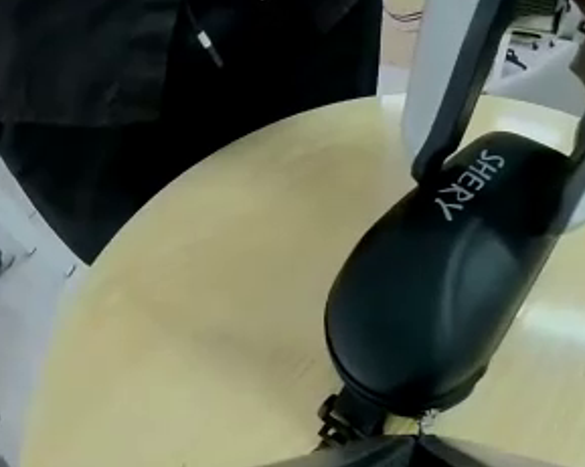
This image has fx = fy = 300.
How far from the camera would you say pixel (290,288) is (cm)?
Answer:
16.2 cm
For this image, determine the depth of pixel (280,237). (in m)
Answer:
0.188 m
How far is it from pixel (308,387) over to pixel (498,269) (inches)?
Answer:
3.7 in
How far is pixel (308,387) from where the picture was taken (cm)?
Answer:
12.7 cm
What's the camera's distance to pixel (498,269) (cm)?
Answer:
8.5 cm
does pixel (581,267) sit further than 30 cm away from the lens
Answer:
no
